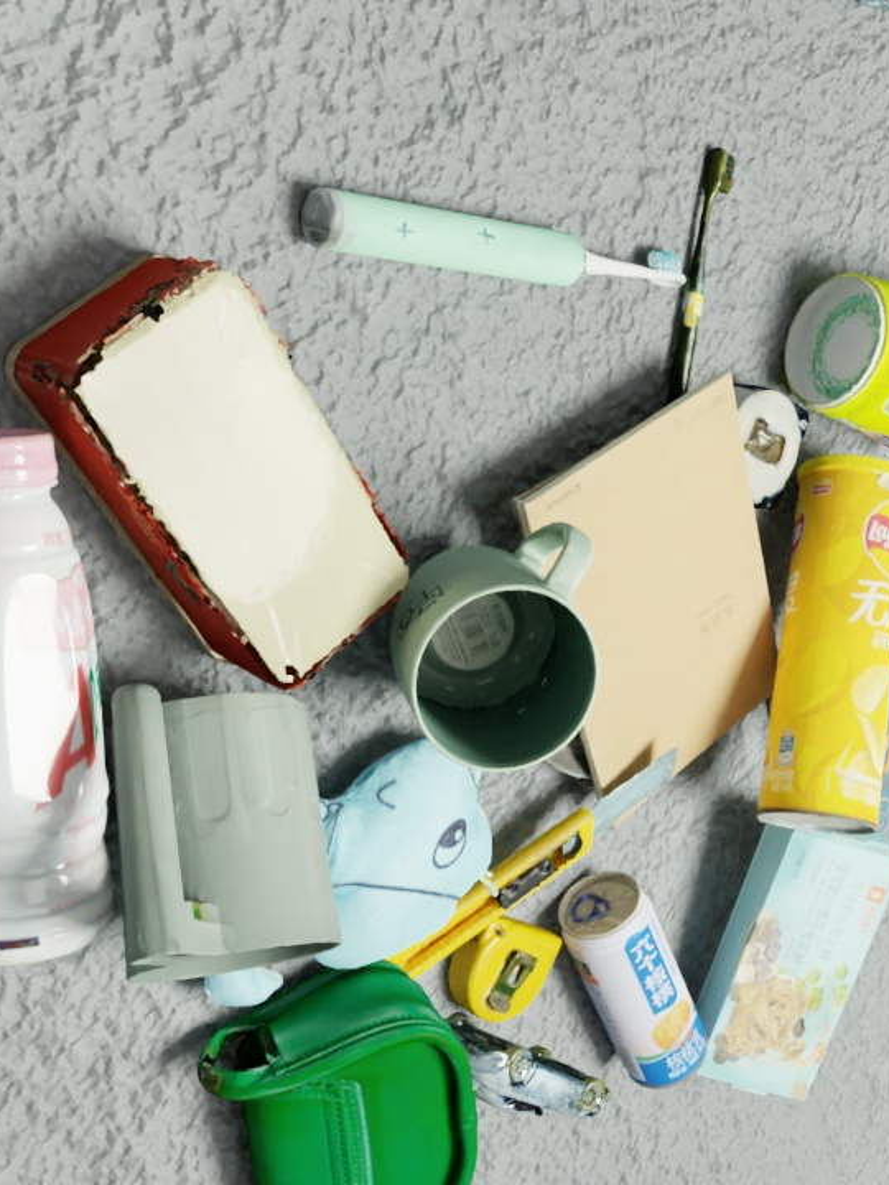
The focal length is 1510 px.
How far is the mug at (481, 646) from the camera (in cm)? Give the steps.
Opposite edges: (494, 548), (494, 771)
Real size ≈ 10.2 cm
Size in the image = 771 − 548 = 223 px
Depth = focal length × real size ÷ size in the image = 1510 × 10.2 ÷ 223 = 69.1 cm
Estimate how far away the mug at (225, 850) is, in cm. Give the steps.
Opposite edges: (225, 693), (225, 972)
Real size ≈ 11.0 cm
Size in the image = 972 − 693 = 279 px
Depth = focal length × real size ÷ size in the image = 1510 × 11.0 ÷ 279 = 59.5 cm
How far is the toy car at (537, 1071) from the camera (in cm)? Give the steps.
Opposite edges: (450, 1024), (607, 1091)
Real size ≈ 9.3 cm
Size in the image = √((607 − 450)² + (1091 − 1024)²) = 171 px
Depth = focal length × real size ÷ size in the image = 1510 × 9.3 ÷ 171 = 82.1 cm
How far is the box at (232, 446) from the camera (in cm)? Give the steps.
Opposite edges: (94, 288), (353, 639)
Real size ≈ 17.6 cm
Size in the image = √((353 − 94)² + (639 − 288)²) = 436 px
Depth = focal length × real size ÷ size in the image = 1510 × 17.6 ÷ 436 = 61.0 cm
